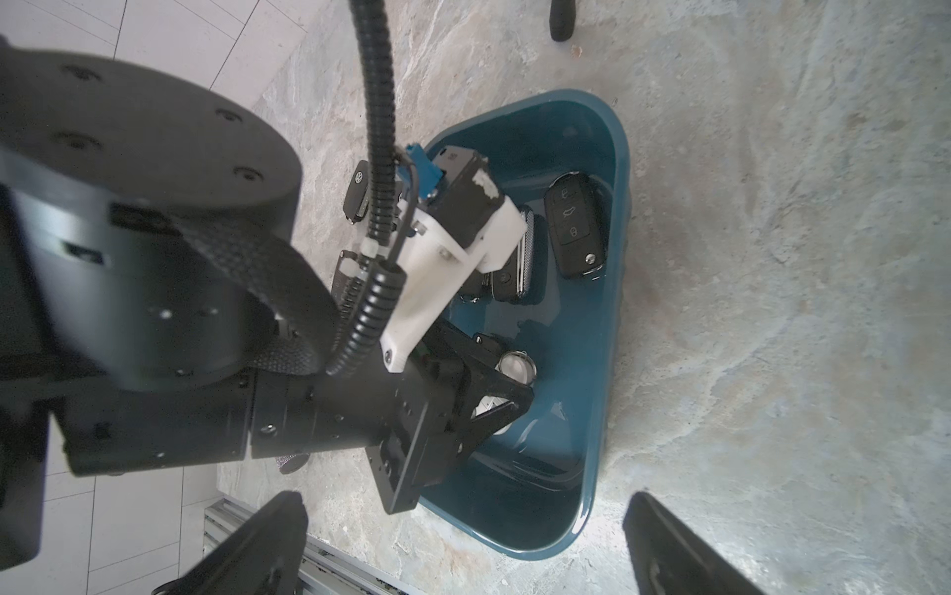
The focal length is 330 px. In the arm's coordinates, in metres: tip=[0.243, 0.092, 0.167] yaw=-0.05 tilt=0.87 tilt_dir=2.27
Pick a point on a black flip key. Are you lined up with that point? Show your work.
Black flip key: pixel (354, 201)
Spot straight below the gripper: (615, 426)
Error right in the picture: about -0.280 m
Error up in the picture: about 0.215 m
Picture right, in the arm's axes = (cos(yaw), sin(yaw)) = (cos(-0.05), sin(-0.05)) = (0.999, -0.050)
Picture up, in the arm's axes = (-sin(yaw), cos(yaw)) = (0.050, 0.999)
Move = error right * picture right + error up * picture up = -0.280 * (0.999, -0.050) + 0.215 * (0.050, 0.999) = (-0.269, 0.229) m
Goal = tip + move = (0.243, 0.092) + (-0.269, 0.229) = (-0.026, 0.321) m
Length of the move = sqrt((-0.269)^2 + 0.229^2) = 0.353 m
Lined up (within 0.02 m)? 0.353 >= 0.02, so no
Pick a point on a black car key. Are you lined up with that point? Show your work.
Black car key: pixel (572, 228)
Spot straight below the gripper: (615, 426)
Error right in the picture: about -0.015 m
Error up in the picture: about 0.120 m
Picture right, in the arm's axes = (cos(yaw), sin(yaw)) = (cos(-0.05), sin(-0.05)) = (0.999, -0.050)
Picture up, in the arm's axes = (-sin(yaw), cos(yaw)) = (0.050, 0.999)
Move = error right * picture right + error up * picture up = -0.015 * (0.999, -0.050) + 0.120 * (0.050, 0.999) = (-0.009, 0.121) m
Goal = tip + move = (0.243, 0.092) + (-0.009, 0.121) = (0.234, 0.213) m
Length of the move = sqrt((-0.009)^2 + 0.121^2) = 0.121 m
Lined up (within 0.02 m)? 0.121 >= 0.02, so no
